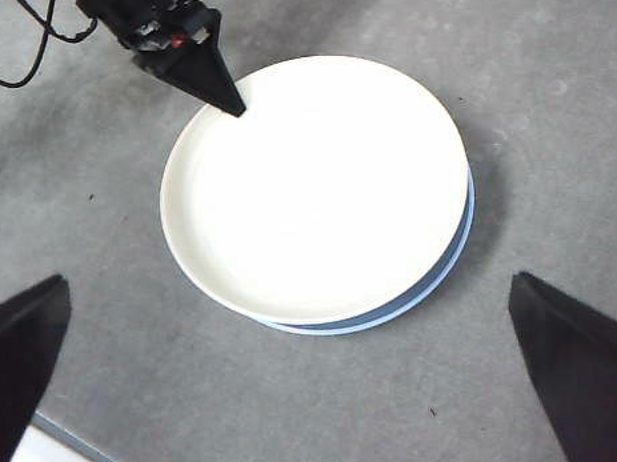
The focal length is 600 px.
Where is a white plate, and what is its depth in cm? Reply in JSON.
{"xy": [309, 207], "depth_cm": 42.2}
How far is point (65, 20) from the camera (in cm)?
64.9
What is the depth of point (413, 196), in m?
0.399
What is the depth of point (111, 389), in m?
0.407
